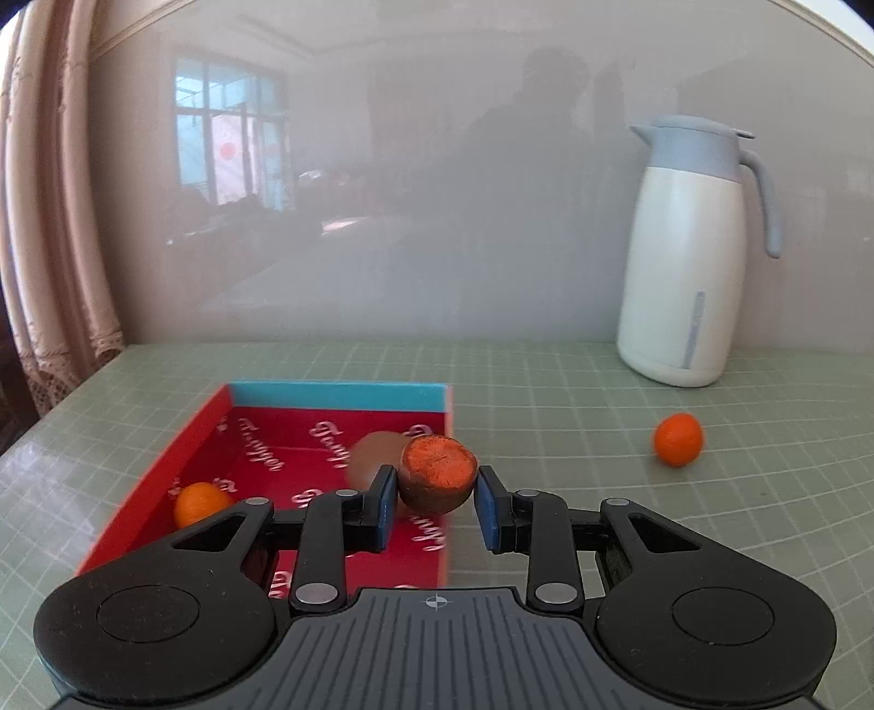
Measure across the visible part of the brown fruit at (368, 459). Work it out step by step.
True size ≈ 4.3 cm
Edge pixels: (346, 478), (402, 433)
Size in pixels = sqrt((402 - 346)^2 + (478 - 433)^2) = 72 px
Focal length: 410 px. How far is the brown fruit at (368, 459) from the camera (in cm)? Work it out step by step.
Distance from the camera = focal length * true size / size in pixels = 410 * 4.3 / 72 = 24.5 cm
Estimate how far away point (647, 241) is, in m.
0.328
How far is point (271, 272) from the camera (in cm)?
48.3
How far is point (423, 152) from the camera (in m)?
0.402
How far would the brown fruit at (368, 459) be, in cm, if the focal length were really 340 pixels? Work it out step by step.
Distance from the camera = focal length * true size / size in pixels = 340 * 4.3 / 72 = 20.3 cm
